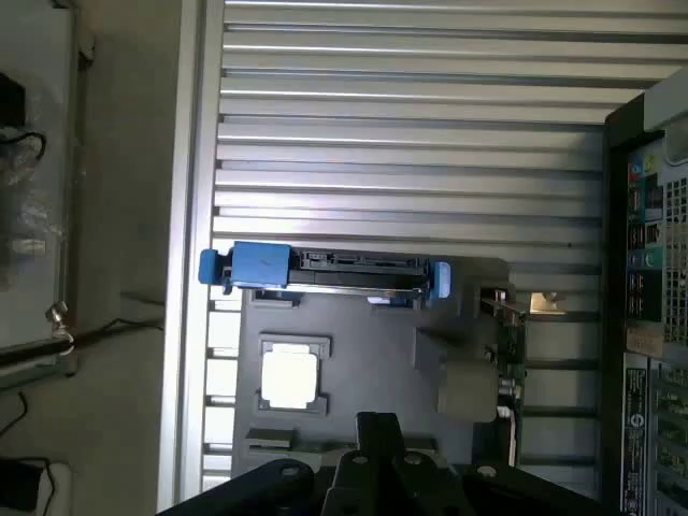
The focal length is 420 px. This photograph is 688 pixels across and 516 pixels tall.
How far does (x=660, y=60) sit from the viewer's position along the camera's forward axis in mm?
355

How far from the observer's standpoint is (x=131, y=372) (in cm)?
120.0

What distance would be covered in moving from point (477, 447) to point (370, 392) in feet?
0.294

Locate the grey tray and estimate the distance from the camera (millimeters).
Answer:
[366, 324], 347 millimeters

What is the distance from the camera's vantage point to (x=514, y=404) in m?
0.268

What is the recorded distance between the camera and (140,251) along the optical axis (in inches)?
47.36

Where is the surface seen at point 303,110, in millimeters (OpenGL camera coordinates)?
(-34, 131, -362)

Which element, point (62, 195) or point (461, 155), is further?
point (62, 195)

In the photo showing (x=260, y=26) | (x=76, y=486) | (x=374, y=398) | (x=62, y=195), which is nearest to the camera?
(x=374, y=398)

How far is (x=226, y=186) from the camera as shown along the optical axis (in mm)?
363

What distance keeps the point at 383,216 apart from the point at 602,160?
0.191 meters

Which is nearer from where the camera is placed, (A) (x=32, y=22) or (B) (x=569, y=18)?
(B) (x=569, y=18)

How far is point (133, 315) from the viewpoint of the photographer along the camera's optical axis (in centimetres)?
119.7

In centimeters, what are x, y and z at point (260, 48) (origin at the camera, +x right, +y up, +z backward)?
(-7.2, 18.6, -36.5)

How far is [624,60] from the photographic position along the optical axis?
0.356m

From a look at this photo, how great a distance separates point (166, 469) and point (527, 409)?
11.95 inches

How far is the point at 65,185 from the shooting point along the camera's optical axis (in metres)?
1.097

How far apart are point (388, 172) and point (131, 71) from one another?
1.203 m
